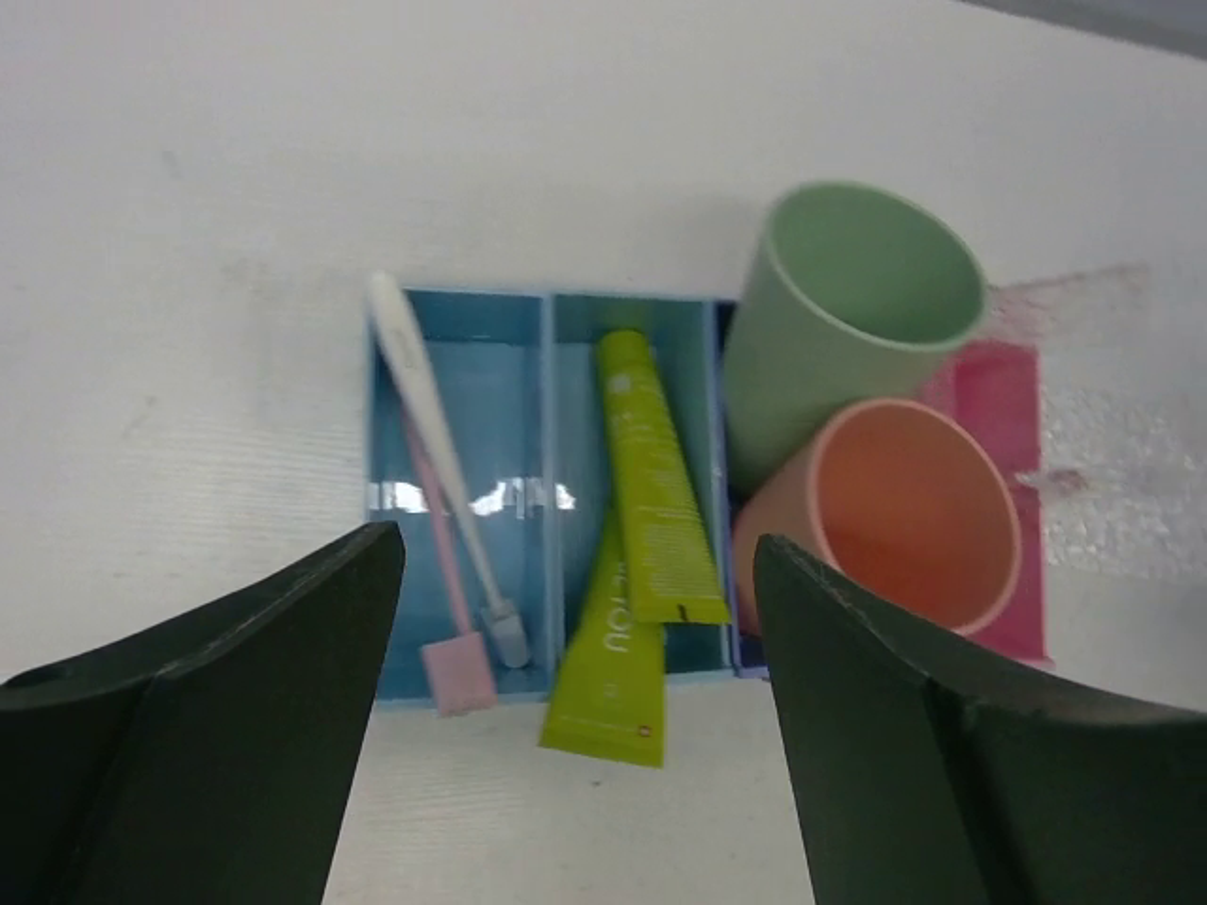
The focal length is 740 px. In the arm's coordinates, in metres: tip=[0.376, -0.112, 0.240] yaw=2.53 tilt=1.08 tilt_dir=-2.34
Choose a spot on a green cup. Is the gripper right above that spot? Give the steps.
Green cup: at (864, 291)
Spot straight below the gripper: (471, 570)
Gap right in the image ≈ 0.156 m
Gap up in the image ≈ 0.120 m
Image right, in the arm's axes = (cos(yaw), sin(yaw)) = (cos(2.53), sin(2.53)) = (-0.819, 0.574)
Image up, in the arm's axes = (-sin(yaw), cos(yaw)) = (-0.574, -0.819)
Move = gap right × image right + gap up × image up = 0.156 × (-0.819, 0.574) + 0.120 × (-0.574, -0.819) = (-0.197, -0.009) m
Goal = tip + move = (0.376, -0.112) + (-0.197, -0.009) = (0.179, -0.121) m
Length of the move = √((-0.197)² + (-0.009)²) = 0.197 m
Lined up (within 0.02 m)? 0.197 ≥ 0.02, so no
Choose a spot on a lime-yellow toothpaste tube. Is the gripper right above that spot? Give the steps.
Lime-yellow toothpaste tube: at (668, 557)
Spot straight below the gripper: (471, 570)
Gap right in the image ≈ 0.076 m
Gap up in the image ≈ 0.005 m
Image right, in the arm's axes = (cos(yaw), sin(yaw)) = (cos(2.53), sin(2.53)) = (-0.819, 0.574)
Image up, in the arm's axes = (-sin(yaw), cos(yaw)) = (-0.574, -0.819)
Move = gap right × image right + gap up × image up = 0.076 × (-0.819, 0.574) + 0.005 × (-0.574, -0.819) = (-0.065, 0.040) m
Goal = tip + move = (0.376, -0.112) + (-0.065, 0.040) = (0.311, -0.072) m
Length of the move = √((-0.065)² + 0.040²) = 0.076 m
Lined up (within 0.02 m)? 0.076 ≥ 0.02, so no
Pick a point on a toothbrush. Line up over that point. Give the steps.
Toothbrush: at (400, 338)
Spot straight below the gripper: (471, 570)
Gap right in the image ≈ -0.037 m
Gap up in the image ≈ 0.089 m
Image right, in the arm's axes = (cos(yaw), sin(yaw)) = (cos(2.53), sin(2.53)) = (-0.819, 0.574)
Image up, in the arm's axes = (-sin(yaw), cos(yaw)) = (-0.574, -0.819)
Move = gap right × image right + gap up × image up = -0.037 × (-0.819, 0.574) + 0.089 × (-0.574, -0.819) = (-0.021, -0.094) m
Goal = tip + move = (0.376, -0.112) + (-0.021, -0.094) = (0.355, -0.206) m
Length of the move = √((-0.021)² + (-0.094)²) = 0.096 m
Lined up before the move (within 0.02 m)? 0.096 ≥ 0.02, so no
